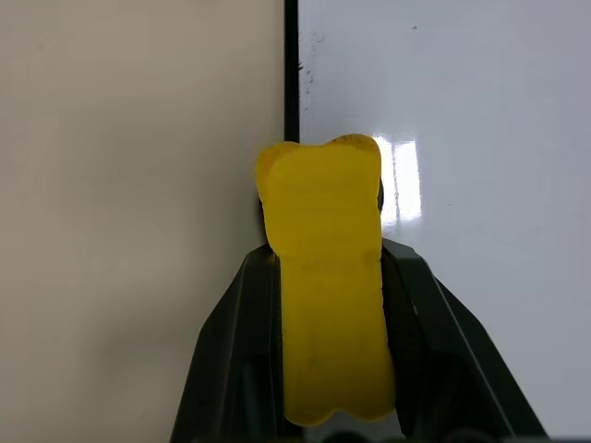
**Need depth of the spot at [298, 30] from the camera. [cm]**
About 11.6cm.

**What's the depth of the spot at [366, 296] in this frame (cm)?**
About 7.6cm.

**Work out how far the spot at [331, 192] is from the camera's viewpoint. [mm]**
About 84mm.

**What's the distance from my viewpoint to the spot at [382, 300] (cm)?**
About 8.1cm.

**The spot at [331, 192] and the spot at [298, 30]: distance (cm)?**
About 6.3cm.

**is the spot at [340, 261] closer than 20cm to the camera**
Yes.

